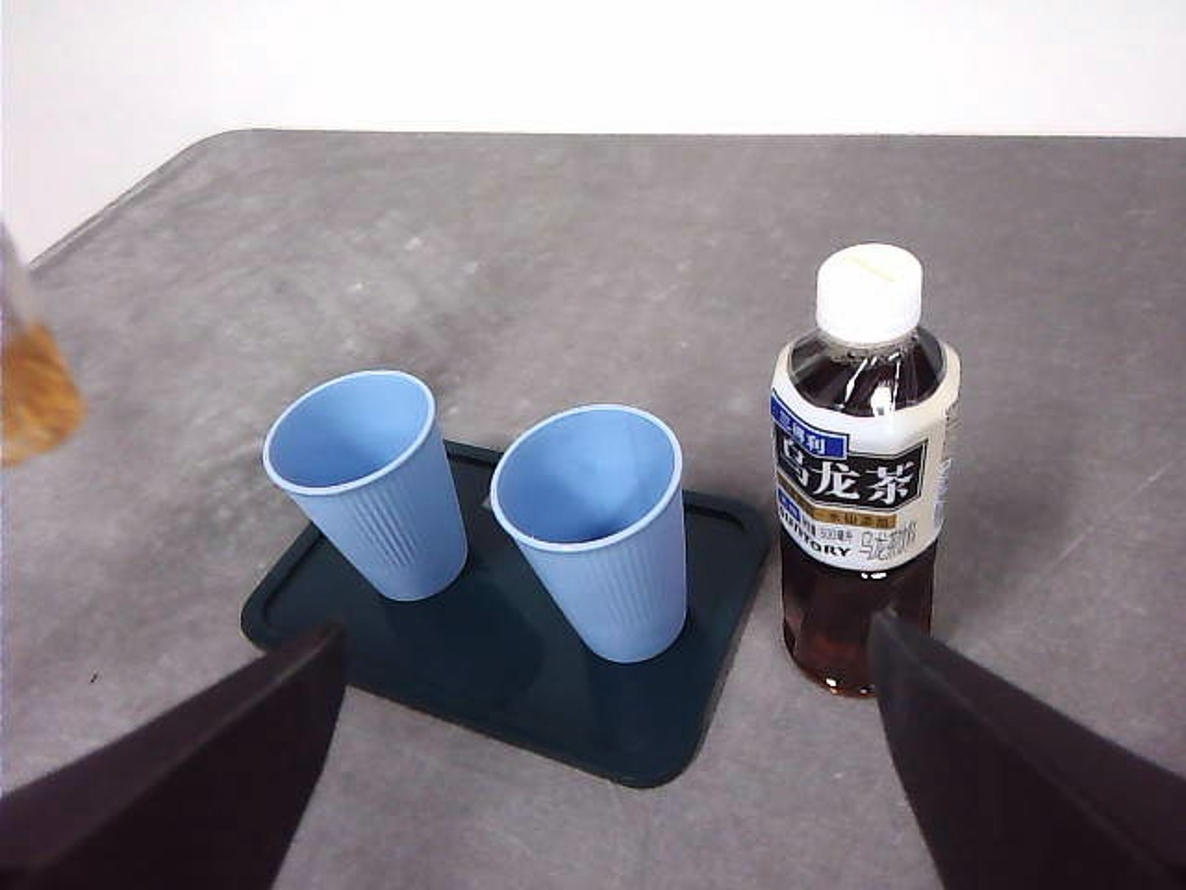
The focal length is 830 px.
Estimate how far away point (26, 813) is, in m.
0.073
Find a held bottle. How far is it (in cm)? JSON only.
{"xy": [28, 381], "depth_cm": 33.2}
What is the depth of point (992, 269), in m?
0.560
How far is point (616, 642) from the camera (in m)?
0.387
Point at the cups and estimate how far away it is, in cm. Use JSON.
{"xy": [367, 479], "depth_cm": 37.4}
